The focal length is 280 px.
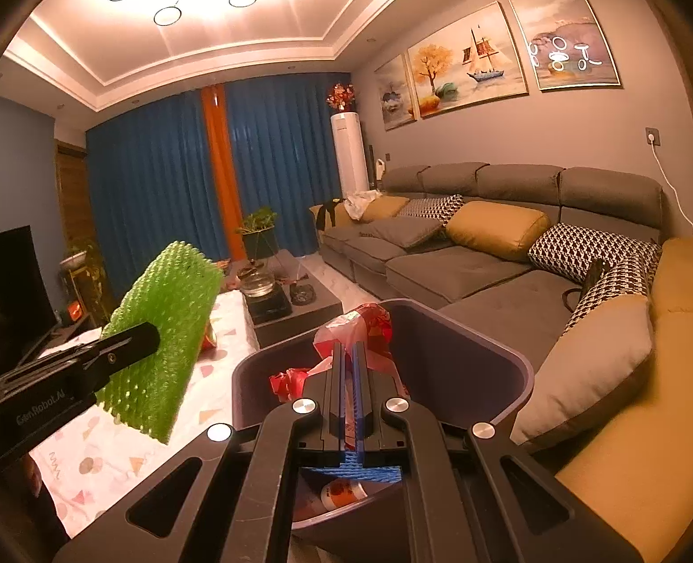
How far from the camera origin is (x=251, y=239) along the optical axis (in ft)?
4.514

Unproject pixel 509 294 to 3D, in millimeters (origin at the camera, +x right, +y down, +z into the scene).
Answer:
(633, 47, 946)

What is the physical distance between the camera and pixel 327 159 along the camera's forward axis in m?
3.299

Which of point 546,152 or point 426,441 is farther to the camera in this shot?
point 546,152

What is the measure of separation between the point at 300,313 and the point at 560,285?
1.091 metres

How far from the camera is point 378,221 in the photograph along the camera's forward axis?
209.4 centimetres

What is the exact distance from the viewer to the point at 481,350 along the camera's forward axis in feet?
0.717

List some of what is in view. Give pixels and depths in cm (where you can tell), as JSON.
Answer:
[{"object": "table cloth", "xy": [103, 458]}, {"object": "green sleeve", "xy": [166, 337], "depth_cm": 13.1}, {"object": "wrapper", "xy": [363, 328], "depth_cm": 13.0}, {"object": "bin", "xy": [483, 364], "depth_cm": 21.9}, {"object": "small cup", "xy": [343, 491], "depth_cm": 24.1}]

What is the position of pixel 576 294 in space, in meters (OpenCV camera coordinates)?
(0.895, 0.048, 0.803)

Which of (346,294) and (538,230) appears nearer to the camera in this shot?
(538,230)

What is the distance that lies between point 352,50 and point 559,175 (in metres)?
2.660

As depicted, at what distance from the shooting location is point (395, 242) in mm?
1775

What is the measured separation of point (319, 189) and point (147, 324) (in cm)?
345.1

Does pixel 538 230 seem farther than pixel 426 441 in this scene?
Yes

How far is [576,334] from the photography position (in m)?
0.370

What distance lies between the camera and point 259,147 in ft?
9.643

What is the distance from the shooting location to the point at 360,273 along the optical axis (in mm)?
2067

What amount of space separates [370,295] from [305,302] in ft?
3.159
